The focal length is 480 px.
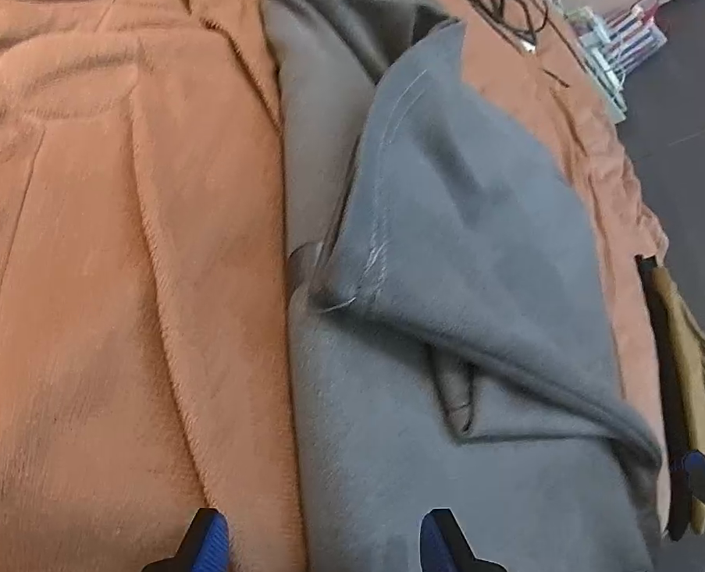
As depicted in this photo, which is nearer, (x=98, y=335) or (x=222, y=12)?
(x=98, y=335)

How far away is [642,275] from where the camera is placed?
542 millimetres

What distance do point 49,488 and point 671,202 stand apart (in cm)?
173.7

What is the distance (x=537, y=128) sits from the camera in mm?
453

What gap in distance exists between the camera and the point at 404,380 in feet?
0.511

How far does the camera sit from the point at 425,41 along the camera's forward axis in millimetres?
206

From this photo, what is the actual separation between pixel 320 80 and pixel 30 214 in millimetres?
131

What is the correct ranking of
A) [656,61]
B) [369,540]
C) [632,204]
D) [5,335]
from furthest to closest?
1. [656,61]
2. [632,204]
3. [369,540]
4. [5,335]

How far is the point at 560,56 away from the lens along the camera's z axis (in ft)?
2.224

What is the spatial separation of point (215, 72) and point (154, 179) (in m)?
0.067

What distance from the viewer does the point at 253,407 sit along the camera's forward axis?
0.135 metres

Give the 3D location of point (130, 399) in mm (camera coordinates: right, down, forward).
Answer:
(-59, 28, 116)

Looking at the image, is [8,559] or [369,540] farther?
[369,540]

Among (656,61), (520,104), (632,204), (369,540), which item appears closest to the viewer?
(369,540)

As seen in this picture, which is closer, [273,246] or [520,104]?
[273,246]

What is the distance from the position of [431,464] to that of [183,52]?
7.26 inches

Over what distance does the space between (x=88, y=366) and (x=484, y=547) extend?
144mm

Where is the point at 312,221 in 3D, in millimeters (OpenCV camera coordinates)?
(-13, -22, 163)

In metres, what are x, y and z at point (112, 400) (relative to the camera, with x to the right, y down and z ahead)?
(-0.063, 0.028, 0.113)

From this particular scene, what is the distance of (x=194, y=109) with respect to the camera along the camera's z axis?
16.7cm

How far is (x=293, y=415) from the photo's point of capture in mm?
138

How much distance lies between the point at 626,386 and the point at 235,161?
38.0 cm

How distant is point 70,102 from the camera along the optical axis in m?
0.135
